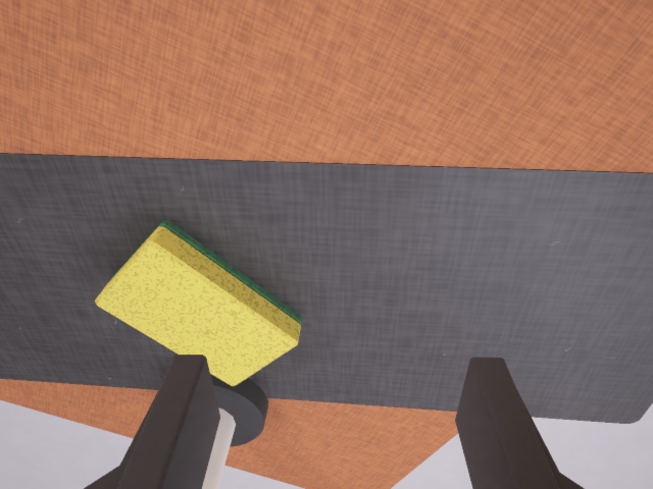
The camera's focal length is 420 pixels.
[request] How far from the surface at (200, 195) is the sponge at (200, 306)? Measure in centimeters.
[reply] 7.0
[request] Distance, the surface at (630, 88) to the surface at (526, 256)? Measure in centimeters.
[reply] 9.9
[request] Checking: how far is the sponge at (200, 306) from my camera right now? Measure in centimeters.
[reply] 26.4
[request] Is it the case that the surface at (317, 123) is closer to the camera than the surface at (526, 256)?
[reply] Yes
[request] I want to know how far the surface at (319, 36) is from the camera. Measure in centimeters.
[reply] 19.1
